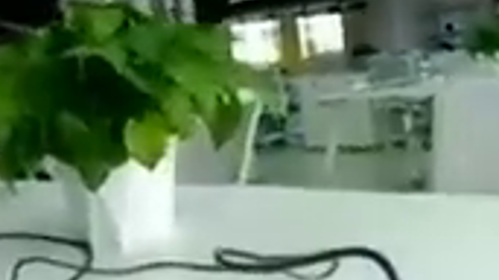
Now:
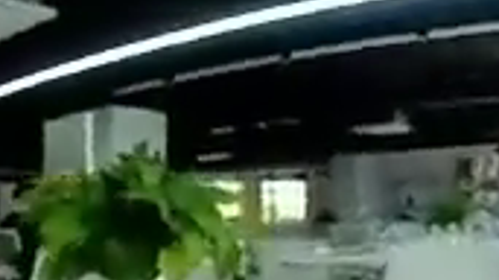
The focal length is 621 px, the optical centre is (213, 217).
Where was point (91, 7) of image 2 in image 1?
out of view
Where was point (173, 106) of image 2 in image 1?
out of view
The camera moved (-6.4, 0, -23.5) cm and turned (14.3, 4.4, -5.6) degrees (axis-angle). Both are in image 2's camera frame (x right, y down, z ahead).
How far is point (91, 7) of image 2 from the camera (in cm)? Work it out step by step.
Match in image 1: out of view, so can't triangulate
Estimated depth: about 437.4 cm
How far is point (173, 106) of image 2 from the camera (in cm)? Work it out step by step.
Match in image 1: out of view, so can't triangulate
Estimated depth: about 590.8 cm
